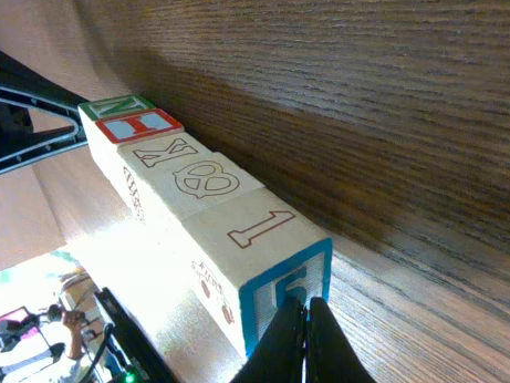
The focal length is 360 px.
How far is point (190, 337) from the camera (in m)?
0.298
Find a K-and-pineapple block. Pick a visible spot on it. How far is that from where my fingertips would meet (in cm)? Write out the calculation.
Where the fingertips would meet: pixel (301, 314), depth ≈ 9.5 cm
K-and-pineapple block: pixel (252, 249), depth ≈ 9.1 cm
Forward = object depth - fingertip depth = 9.1 - 9.5 = -0.4 cm
Right of the fingertips ≈ -1.2 cm
Down from the fingertips ≈ -1.8 cm
Straight-line distance = sqrt(forward^2 + right^2 + down^2) = sqrt((-0.4)^2 + (-1.2)^2 + (-1.8)^2) = 2.2 cm
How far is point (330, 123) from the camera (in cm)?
9.9
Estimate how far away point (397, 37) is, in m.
0.076
